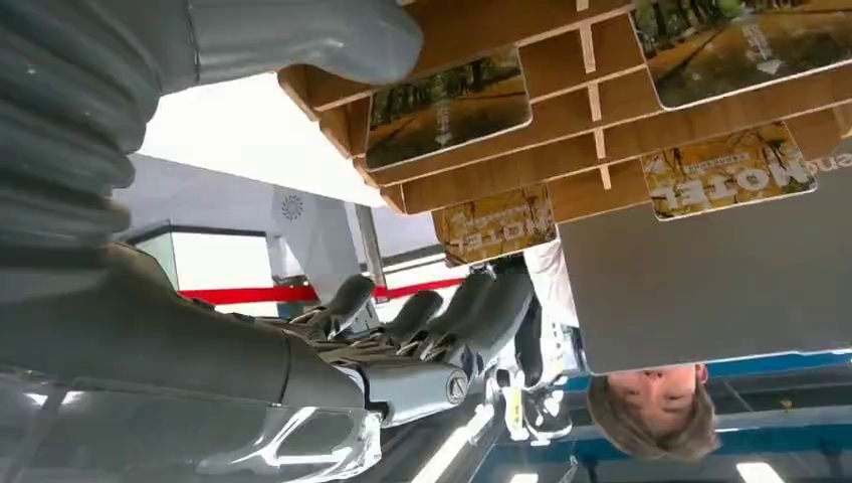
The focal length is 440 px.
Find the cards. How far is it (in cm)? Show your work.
Position in the image: (447, 106)
Opposite edges: (367, 133), (526, 82)
Apparent size = sqrt((526 - 367)**2 + (133 - 82)**2) = 167 px
Real size ~ 5.3 cm
Distance from the camera = focal length * real size / apparent size = 440 * 5.3 / 167 = 14.0 cm
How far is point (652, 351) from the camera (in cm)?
30.6
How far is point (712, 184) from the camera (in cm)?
17.3
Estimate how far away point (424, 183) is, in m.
0.223
